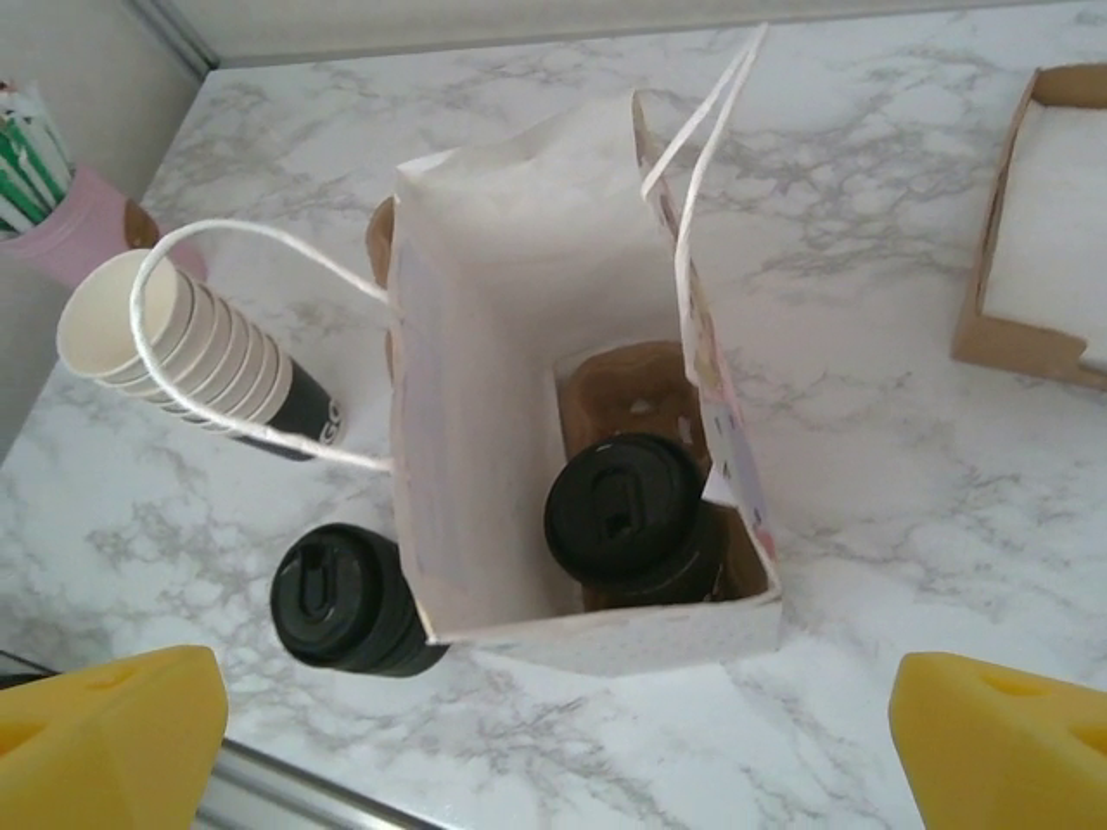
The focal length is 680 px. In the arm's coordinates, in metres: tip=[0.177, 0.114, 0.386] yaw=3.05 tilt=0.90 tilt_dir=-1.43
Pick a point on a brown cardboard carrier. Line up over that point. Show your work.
Brown cardboard carrier: pixel (627, 384)
Going straight down, the gripper lands at: (726, 725)
Gap right in the image: about -0.046 m
Gap up in the image: about 0.228 m
Image right, in the arm's axes = (cos(yaw), sin(yaw)) = (cos(3.05), sin(3.05)) = (-0.996, 0.091)
Image up, in the arm's axes = (-sin(yaw), cos(yaw)) = (-0.091, -0.996)
Move = gap right * image right + gap up * image up = -0.046 * (-0.996, 0.091) + 0.228 * (-0.091, -0.996) = (0.025, -0.231) m
Goal = tip + move = (0.177, 0.114) + (0.025, -0.231) = (0.202, -0.117) m
Length of the move = sqrt(0.025^2 + (-0.231)^2) = 0.232 m
Lined up already (within 0.02 m)? 0.232 >= 0.02, so no
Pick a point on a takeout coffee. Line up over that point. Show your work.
Takeout coffee: pixel (627, 514)
Going straight down, the gripper lands at: (726, 725)
Gap right in the image: about -0.030 m
Gap up in the image: about 0.094 m
Image right, in the arm's axes = (cos(yaw), sin(yaw)) = (cos(3.05), sin(3.05)) = (-0.996, 0.091)
Image up, in the arm's axes = (-sin(yaw), cos(yaw)) = (-0.091, -0.996)
Move = gap right * image right + gap up * image up = -0.030 * (-0.996, 0.091) + 0.094 * (-0.091, -0.996) = (0.021, -0.096) m
Goal = tip + move = (0.177, 0.114) + (0.021, -0.096) = (0.198, 0.018) m
Length of the move = sqrt(0.021^2 + (-0.096)^2) = 0.098 m
Lined up already (within 0.02 m)? 0.098 >= 0.02, so no
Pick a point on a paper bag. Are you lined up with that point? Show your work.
Paper bag: pixel (502, 398)
Going straight down, the gripper lands at: (726, 725)
Gap right in the image: about -0.098 m
Gap up in the image: about 0.167 m
Image right, in the arm's axes = (cos(yaw), sin(yaw)) = (cos(3.05), sin(3.05)) = (-0.996, 0.091)
Image up, in the arm's axes = (-sin(yaw), cos(yaw)) = (-0.091, -0.996)
Move = gap right * image right + gap up * image up = -0.098 * (-0.996, 0.091) + 0.167 * (-0.091, -0.996) = (0.082, -0.175) m
Goal = tip + move = (0.177, 0.114) + (0.082, -0.175) = (0.259, -0.061) m
Length of the move = sqrt(0.082^2 + (-0.175)^2) = 0.193 m
Lined up (within 0.02 m)? 0.193 >= 0.02, so no
